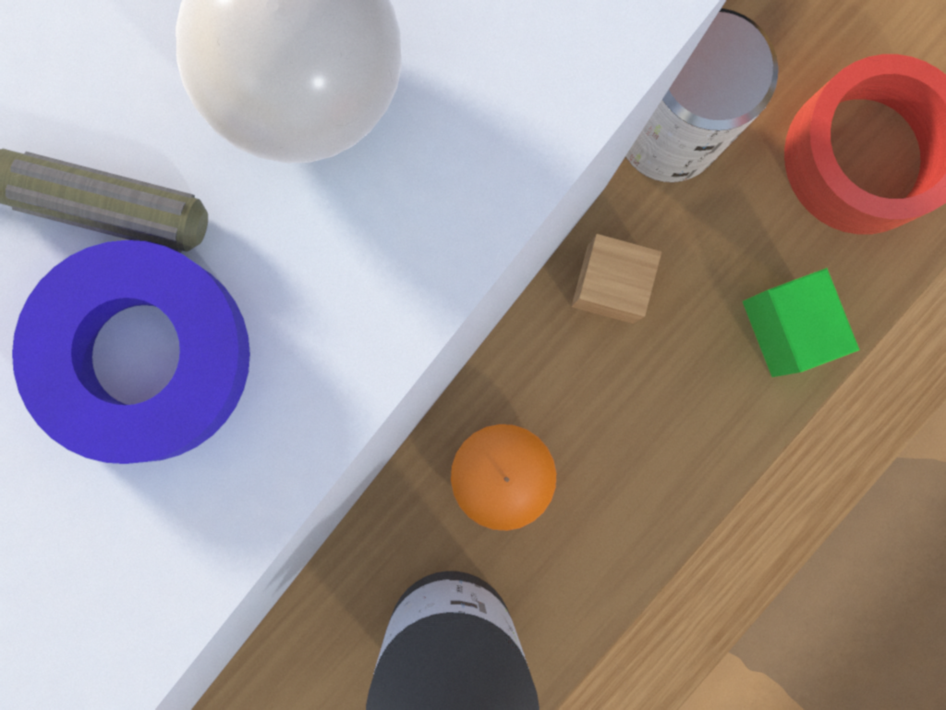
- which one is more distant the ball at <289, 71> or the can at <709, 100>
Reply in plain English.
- It would be the can.
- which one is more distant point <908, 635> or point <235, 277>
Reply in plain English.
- It would be point <908, 635>.
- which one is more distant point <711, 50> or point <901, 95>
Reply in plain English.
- It would be point <901, 95>.
